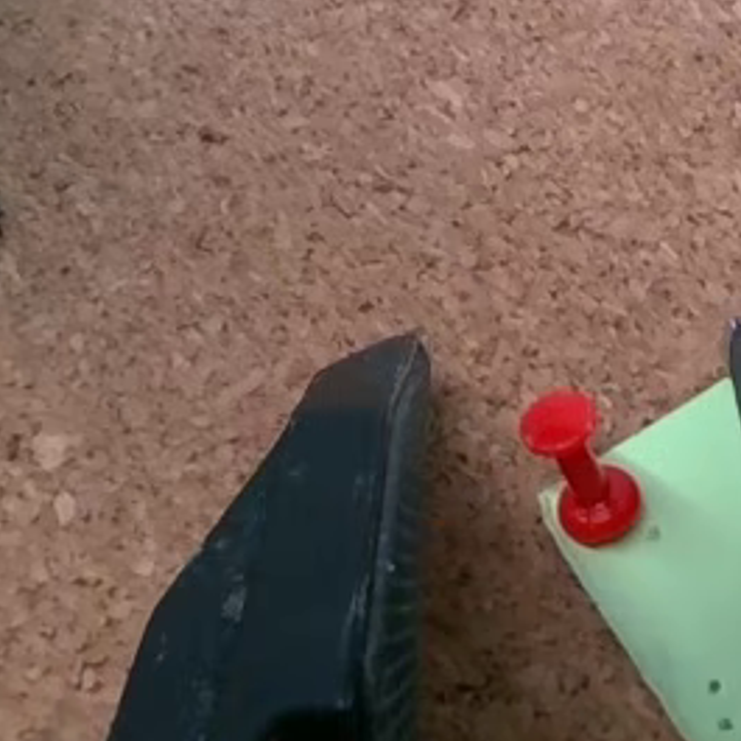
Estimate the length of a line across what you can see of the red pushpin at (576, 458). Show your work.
Real span ≈ 1.4 cm
Opposite edges: (544, 395), (617, 540)
Span in the image = √((617 − 544)² + (540 − 395)²) = 162 px
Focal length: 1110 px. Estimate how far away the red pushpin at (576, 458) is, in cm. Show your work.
Distance = focal length × real span / span in the image = 1110 × 1.4 / 162 = 9.6 cm
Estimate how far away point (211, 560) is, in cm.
6.9
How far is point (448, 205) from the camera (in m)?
0.124
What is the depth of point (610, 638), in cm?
9.3
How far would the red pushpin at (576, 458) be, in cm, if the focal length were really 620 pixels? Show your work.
Distance = focal length × real span / span in the image = 620 × 1.4 / 162 = 5.4 cm
